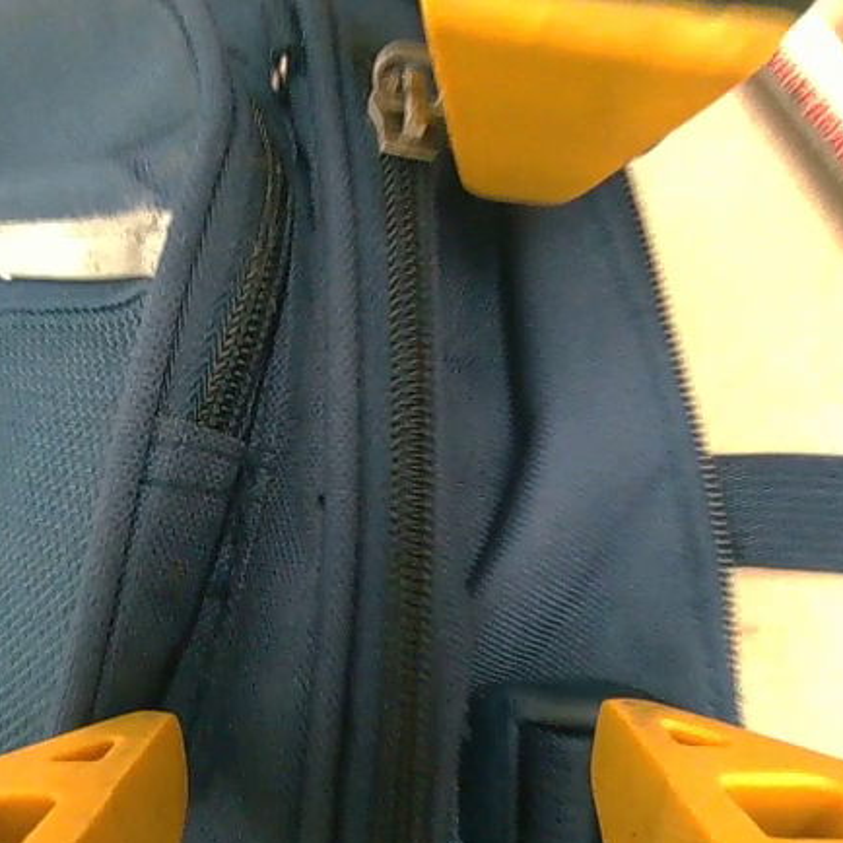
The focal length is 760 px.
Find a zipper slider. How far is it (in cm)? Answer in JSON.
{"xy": [403, 101], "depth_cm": 10.2}
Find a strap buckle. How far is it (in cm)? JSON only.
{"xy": [540, 779], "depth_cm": 10.8}
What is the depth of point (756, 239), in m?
0.170
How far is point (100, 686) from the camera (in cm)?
9.4
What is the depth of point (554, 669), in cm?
11.8
